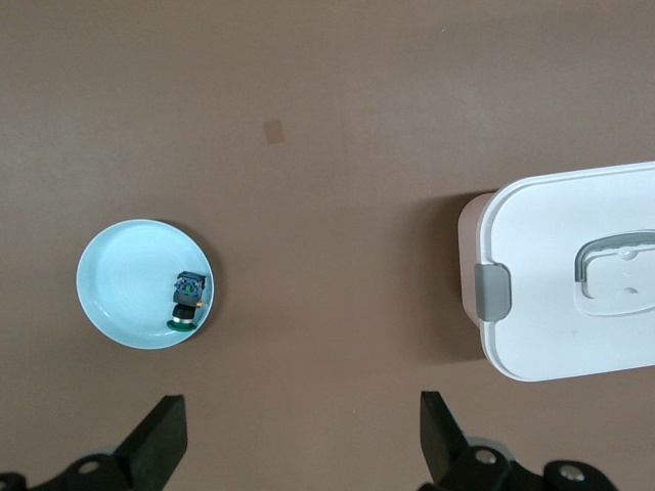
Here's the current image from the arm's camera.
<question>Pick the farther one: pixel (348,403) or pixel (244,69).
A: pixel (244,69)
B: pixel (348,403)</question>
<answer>B</answer>
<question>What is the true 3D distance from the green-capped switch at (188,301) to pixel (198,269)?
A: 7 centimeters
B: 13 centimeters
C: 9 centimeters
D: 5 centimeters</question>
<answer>D</answer>
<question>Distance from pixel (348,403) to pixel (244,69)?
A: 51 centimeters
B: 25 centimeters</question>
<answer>A</answer>
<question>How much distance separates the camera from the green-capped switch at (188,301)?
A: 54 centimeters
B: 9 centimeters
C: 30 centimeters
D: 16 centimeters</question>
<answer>A</answer>
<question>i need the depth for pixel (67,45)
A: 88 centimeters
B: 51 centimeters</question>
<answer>B</answer>
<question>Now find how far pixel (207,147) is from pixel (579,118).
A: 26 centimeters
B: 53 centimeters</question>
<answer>B</answer>
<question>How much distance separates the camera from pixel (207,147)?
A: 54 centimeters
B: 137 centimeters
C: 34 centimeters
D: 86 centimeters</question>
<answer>A</answer>
